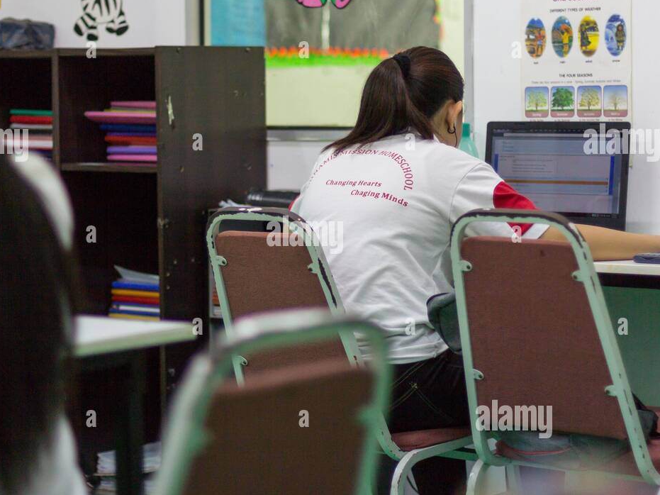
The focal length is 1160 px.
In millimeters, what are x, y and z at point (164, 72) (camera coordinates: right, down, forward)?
(-453, -478, 3182)

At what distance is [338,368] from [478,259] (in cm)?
108

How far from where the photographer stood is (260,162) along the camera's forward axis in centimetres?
356

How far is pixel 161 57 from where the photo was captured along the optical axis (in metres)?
3.17

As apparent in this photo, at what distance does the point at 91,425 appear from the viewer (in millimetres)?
3680

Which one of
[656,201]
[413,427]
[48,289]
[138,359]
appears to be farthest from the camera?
[656,201]

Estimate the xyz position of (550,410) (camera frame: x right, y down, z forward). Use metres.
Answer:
(0.38, 0.28, 2.01)

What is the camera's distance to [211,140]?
3363 mm

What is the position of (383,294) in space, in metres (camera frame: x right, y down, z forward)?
(0.11, 0.09, 2.32)

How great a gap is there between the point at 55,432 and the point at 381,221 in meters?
1.34

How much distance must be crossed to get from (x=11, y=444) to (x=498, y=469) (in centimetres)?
241

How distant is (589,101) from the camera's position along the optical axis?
3195 millimetres

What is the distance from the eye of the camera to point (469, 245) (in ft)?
6.56

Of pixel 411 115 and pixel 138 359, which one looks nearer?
pixel 138 359

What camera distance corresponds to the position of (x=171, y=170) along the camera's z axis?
10.5 ft

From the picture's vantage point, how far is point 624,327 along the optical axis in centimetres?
310

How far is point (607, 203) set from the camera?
117 inches

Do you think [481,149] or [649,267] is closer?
[649,267]

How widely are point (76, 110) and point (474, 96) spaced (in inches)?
45.8

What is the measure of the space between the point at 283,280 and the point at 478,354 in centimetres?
40

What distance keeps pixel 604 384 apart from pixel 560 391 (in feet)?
0.26

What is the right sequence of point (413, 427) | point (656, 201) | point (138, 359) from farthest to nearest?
point (656, 201)
point (413, 427)
point (138, 359)

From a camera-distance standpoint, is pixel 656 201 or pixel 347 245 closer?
pixel 347 245
